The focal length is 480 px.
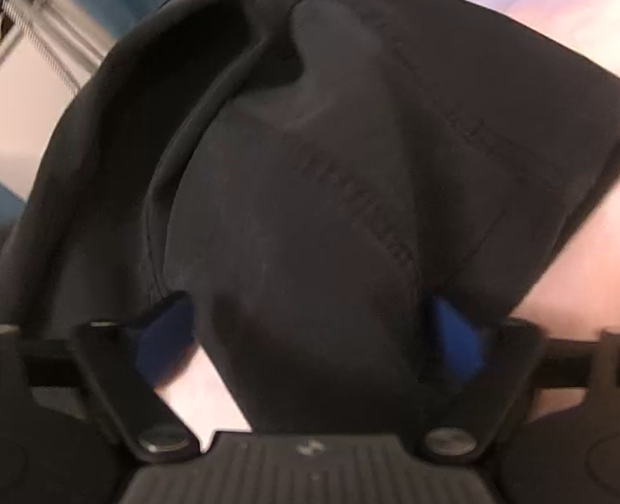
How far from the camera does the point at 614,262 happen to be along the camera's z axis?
12.6 cm

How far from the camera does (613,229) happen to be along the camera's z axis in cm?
13.0

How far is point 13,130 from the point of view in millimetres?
1622

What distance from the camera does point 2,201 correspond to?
72.02 inches

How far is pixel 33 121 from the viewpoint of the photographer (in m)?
1.592
